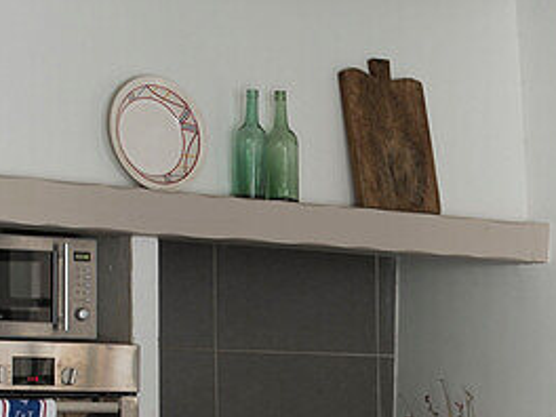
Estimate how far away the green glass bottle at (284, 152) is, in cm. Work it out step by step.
Edge pixels: (283, 90), (282, 201)
Physical size ≈ 30.4 cm
Apparent size = √((283 − 282)² + (201 − 90)²) = 111 px
Focal length ≈ 1940 px
Depth = focal length × physical size ÷ apparent size = 1940 × 30.4 ÷ 111 = 531.3 cm
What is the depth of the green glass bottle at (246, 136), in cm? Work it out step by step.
Edge pixels: (249, 88), (248, 199)
Physical size ≈ 30.0 cm
Apparent size = √((249 − 248)² + (199 − 88)²) = 111 px
Depth = focal length × physical size ÷ apparent size = 1940 × 30.0 ÷ 111 = 524.3 cm
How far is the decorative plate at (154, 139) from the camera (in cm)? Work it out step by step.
Edge pixels: (154, 77), (154, 189)
Physical size ≈ 29.2 cm
Apparent size = 189 − 77 = 112 px
Depth = focal length × physical size ÷ apparent size = 1940 × 29.2 ÷ 112 = 505.8 cm
